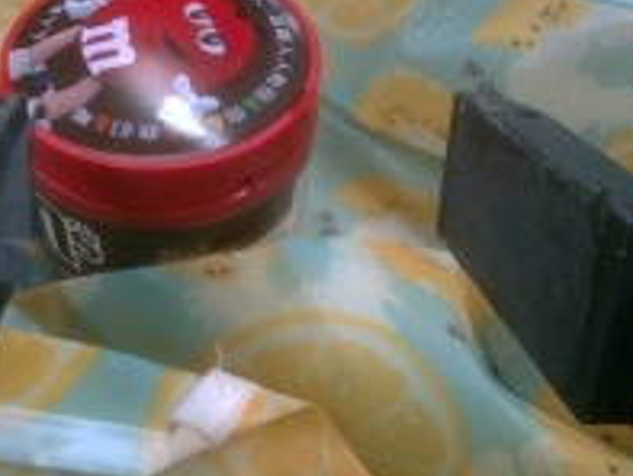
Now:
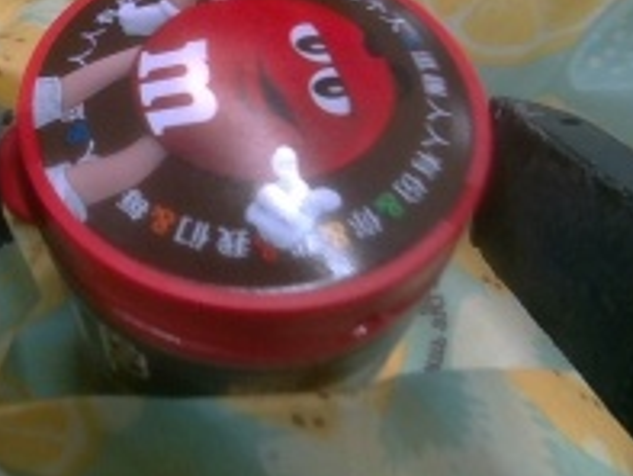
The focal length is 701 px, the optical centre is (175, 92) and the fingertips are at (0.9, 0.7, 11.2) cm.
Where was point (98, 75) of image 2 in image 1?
[53, 44]
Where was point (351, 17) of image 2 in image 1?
out of view
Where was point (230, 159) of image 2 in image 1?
[145, 84]
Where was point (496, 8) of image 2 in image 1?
[349, 1]
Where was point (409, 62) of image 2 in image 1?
[267, 22]
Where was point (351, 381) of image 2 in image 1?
[245, 242]
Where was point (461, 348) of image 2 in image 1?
[326, 225]
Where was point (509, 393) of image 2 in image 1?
[362, 250]
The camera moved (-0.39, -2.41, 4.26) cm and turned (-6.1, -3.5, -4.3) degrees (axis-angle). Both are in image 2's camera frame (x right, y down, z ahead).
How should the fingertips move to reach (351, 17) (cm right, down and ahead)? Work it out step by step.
Match in image 1: out of view, so can't triangulate
Estimated depth: about 8.9 cm
Right of the camera = (x - centre x) * depth / focal length = (351 - 175) * 8.9 / 701 = 2.2 cm
Down from the camera = (y - centre y) * depth / focal length = (17 - 92) * 8.9 / 701 = -1.0 cm
From the fingertips = (right, down, depth) - fingertips = (2.2, -1.0, 8.9) - (0.9, 0.7, 11.2) = (1.3, -1.7, -2.3) cm
Would the fingertips close on that exact spot? no
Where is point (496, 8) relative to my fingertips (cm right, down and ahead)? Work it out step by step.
Match in image 1: (349, 1)
Lens distortion: small
With the camera's turn undone = (349, 1) rotated by (6.1, 3.5, 4.3) degrees = (409, -63)
Disparity in x = 409 - 496 = -87 px
Pixels from centre = 409 - 175 = 234 px
Depth = (focal length * move right - pixels from centre * move ahead) / disparity = (701 * (-0.39) - 234 * 4.26) / (-87) = (-273.39 - 996.84) / (-87) = -1270.23 / (-87) = 14.6 cm
Right of the camera = (x - centre x) * depth / focal length = (496 - 175) * 14.6 / 701 = 6.7 cm
Down from the camera = (y - centre y) * depth / focal length = (8 - 92) * 14.6 / 701 = -1.7 cm
From the fingertips = (right, down, depth) - fingertips = (6.7, -1.7, 14.6) - (0.9, 0.7, 11.2) = (5.8, -2.4, 3.4) cm
Would the fingertips close on that exact spot? no
